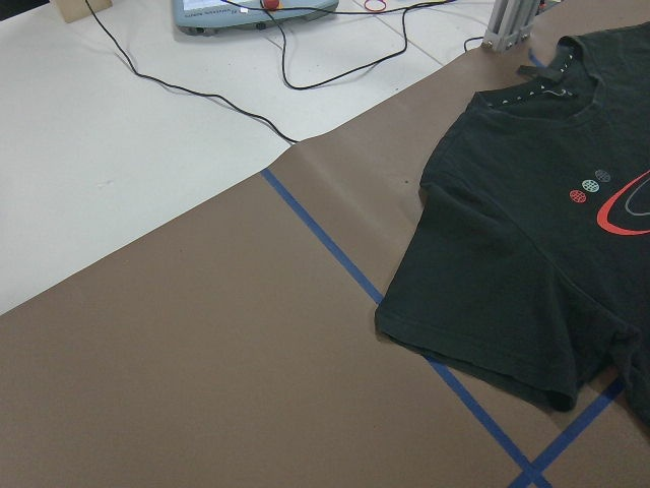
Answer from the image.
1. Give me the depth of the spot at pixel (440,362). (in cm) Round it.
43 centimetres
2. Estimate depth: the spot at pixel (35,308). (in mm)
463 millimetres
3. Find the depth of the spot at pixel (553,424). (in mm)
401 millimetres
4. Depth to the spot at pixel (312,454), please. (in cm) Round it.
39 centimetres
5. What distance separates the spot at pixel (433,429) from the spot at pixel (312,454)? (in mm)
104 millimetres
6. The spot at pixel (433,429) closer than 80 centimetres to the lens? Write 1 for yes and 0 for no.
1
